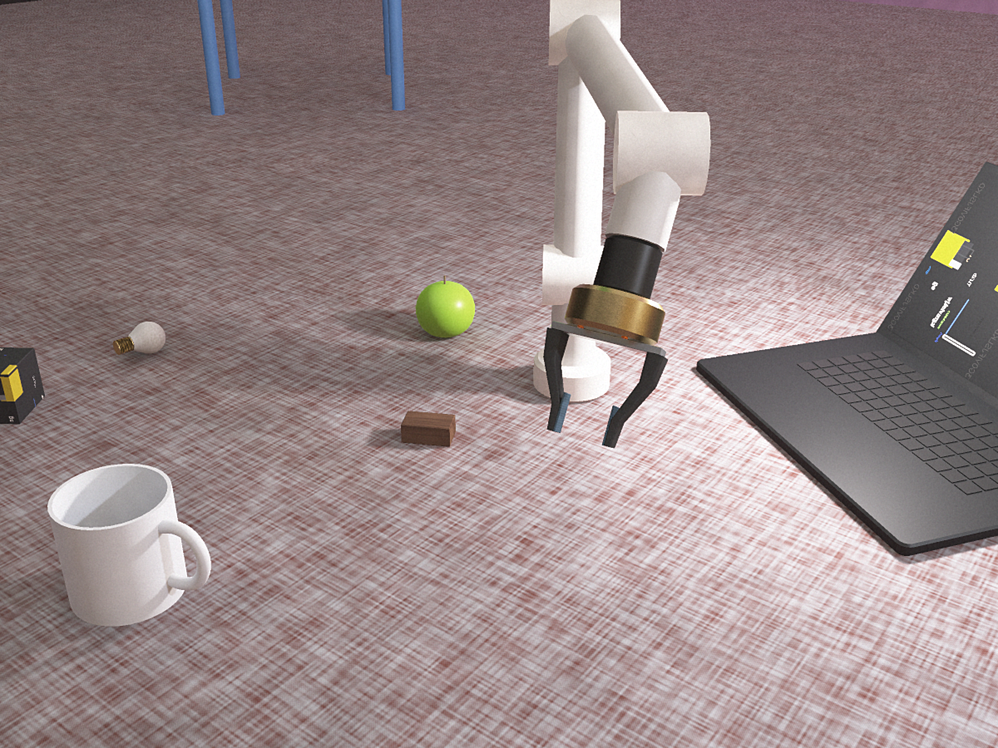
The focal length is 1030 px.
**Question:** is the bulb at pixel column 141, row 339 closer than 1.7 m to the camera
(Y/N)
**Answer:** Y

**Question:** Given pixel column 246, row 745 and the block at pixel column 428, row 428, return the one closer to the camera.
**Answer:** Pixel column 246, row 745

**Question:** Estimate the camera's range to the laptop at pixel column 899, row 395. Answer in m.
**Answer:** Around 1.053 m

**Question:** The mug at pixel column 126, row 553 — depth in m?
**Answer:** Around 0.731 m

**Question:** Less than 0.5 m from the camera: is that where pixel column 620, row 267 is? (Y/N)
**Answer:** N

**Question:** How far is pixel column 800, row 20 from me, looking through this camera in m?
**Answer:** Around 3.360 m

